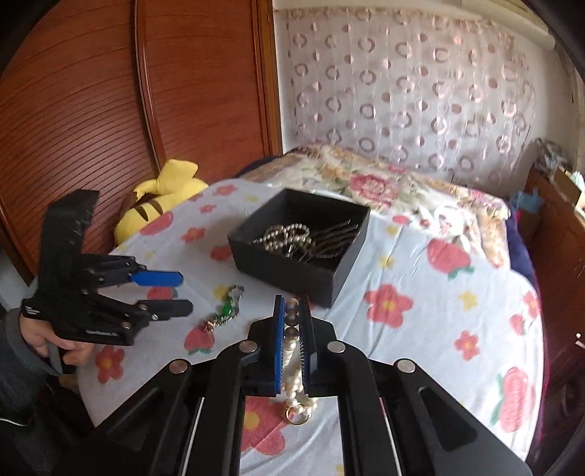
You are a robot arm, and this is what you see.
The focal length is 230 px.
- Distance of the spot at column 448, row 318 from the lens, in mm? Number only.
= 200
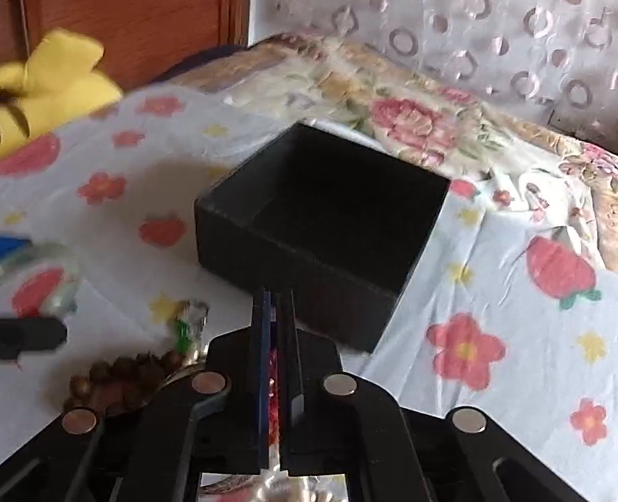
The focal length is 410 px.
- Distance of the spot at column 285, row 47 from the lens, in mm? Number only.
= 1236
